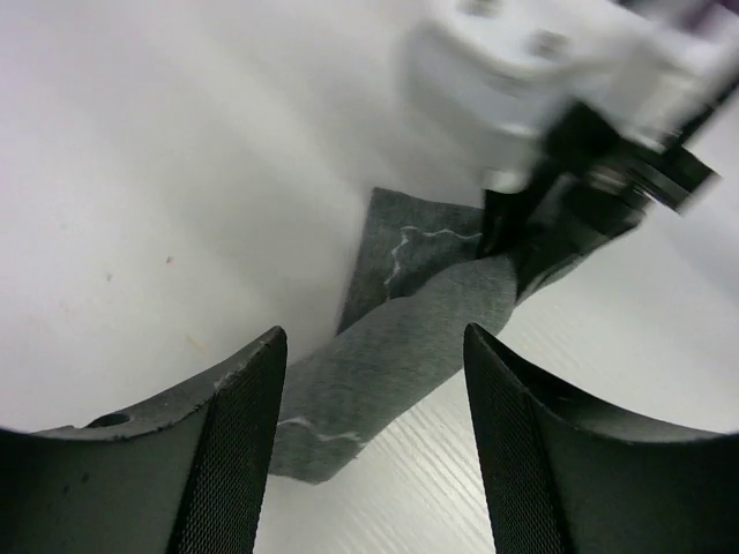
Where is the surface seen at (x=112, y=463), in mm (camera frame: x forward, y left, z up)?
(52, 31, -22)

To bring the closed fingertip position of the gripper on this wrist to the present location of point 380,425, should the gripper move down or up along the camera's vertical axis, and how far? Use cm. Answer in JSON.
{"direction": "down", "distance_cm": 4.9}

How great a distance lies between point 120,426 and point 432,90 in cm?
8.9

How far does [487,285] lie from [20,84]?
28.0cm

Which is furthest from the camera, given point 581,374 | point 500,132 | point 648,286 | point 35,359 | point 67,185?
point 648,286

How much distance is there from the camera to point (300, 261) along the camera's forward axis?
250 millimetres

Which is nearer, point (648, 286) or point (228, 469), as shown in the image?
point (228, 469)

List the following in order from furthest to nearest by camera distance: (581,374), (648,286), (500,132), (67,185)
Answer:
(648,286)
(581,374)
(67,185)
(500,132)

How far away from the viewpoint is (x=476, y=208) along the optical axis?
28.1 cm

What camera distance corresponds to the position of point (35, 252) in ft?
0.73

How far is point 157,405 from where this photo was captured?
85 mm

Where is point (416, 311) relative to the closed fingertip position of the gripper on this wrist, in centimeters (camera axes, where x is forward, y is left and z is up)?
(7.0, -2.1, 0.3)

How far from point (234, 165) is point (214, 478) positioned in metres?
0.21

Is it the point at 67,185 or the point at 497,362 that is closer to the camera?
the point at 497,362

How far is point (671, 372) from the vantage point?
0.28 m

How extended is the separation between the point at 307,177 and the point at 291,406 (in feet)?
0.45

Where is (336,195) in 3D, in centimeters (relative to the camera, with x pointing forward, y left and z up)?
(26.9, 2.3, 4.9)

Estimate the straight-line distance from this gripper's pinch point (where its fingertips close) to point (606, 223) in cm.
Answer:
8.7

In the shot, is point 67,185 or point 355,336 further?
point 67,185

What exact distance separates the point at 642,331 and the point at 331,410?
0.677 ft

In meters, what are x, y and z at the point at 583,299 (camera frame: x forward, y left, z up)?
(0.281, -0.130, -0.013)

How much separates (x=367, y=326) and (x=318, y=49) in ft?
0.66

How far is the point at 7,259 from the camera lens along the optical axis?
0.22 m

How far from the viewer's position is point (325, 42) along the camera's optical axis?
306 millimetres

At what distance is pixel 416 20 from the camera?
1.088 feet

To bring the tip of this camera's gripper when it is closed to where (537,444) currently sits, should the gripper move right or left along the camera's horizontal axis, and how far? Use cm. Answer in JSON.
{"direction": "right", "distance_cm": 3.1}

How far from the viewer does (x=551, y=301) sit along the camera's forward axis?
0.28 metres
